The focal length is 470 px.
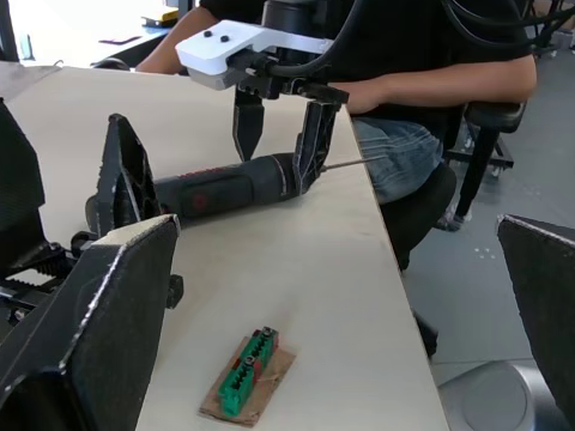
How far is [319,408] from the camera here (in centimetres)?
23.2

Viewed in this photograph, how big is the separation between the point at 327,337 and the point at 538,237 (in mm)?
199

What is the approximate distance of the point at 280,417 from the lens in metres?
0.23

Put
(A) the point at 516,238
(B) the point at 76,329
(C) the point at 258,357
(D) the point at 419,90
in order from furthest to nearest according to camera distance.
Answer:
(D) the point at 419,90
(C) the point at 258,357
(A) the point at 516,238
(B) the point at 76,329

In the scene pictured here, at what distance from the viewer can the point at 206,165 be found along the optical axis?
0.42 metres

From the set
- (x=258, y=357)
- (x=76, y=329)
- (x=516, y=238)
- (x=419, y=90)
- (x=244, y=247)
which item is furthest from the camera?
(x=419, y=90)

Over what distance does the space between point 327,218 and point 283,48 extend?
13.9cm

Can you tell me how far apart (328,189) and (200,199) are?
0.12 meters

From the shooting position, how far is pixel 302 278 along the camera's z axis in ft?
1.04

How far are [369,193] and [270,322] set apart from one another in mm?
185

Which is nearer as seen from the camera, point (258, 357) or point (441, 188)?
point (258, 357)

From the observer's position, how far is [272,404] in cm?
23.3

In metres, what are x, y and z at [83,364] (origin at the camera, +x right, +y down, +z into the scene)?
(-0.026, 0.019, 0.062)

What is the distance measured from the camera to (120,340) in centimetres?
7.2

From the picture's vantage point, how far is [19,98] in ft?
1.74

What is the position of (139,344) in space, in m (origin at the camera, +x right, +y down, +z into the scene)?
(-0.025, 0.021, 0.080)

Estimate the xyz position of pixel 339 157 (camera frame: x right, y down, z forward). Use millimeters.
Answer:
(53, -59, 478)

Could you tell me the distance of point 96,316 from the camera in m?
0.07

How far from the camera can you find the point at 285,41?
0.31 metres

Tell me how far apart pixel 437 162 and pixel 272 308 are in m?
0.75

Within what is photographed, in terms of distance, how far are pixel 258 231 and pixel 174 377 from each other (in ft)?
0.46

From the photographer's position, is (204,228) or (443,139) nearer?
(204,228)
